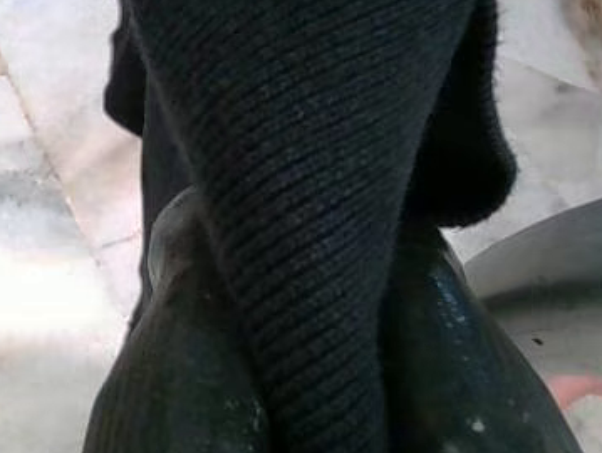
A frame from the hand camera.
Input: Could you estimate how far pixel (171,51) is from the camera in m? Tell me briefly.
Output: 0.061 meters.
Input: Need depth of pixel (91,312) from the camera. In m, please. Tell me briefly.
Output: Roughly 0.804 meters from the viewpoint.
Input: I'm wondering how far pixel (586,89) is from pixel (508,259). In m, please. Tell me briefly.
Output: Roughly 0.862 meters in a straight line.
Input: What's the distance from my viewpoint to pixel (114,301) in m? Tell me briefly.
Output: Around 0.817 meters.
Input: What's the distance to pixel (560,93) from the camera position in m? Tell me briefly.
Output: 1.128 meters.
Input: Give me the difference in range between pixel (508,259) and pixel (292,410), the first being farther. In m, please. Answer in a sentence.
Output: Pixel (508,259) sits 0.340 meters further back.
Input: Can you tell how far pixel (586,89) is from the camera in m? Tell me briefly.
Output: Close to 1.146 meters.
Input: How far apart, point to point, are pixel (91,312) and pixel (292,410) in m? Tell me briefly.
Output: Around 0.793 meters, point to point.
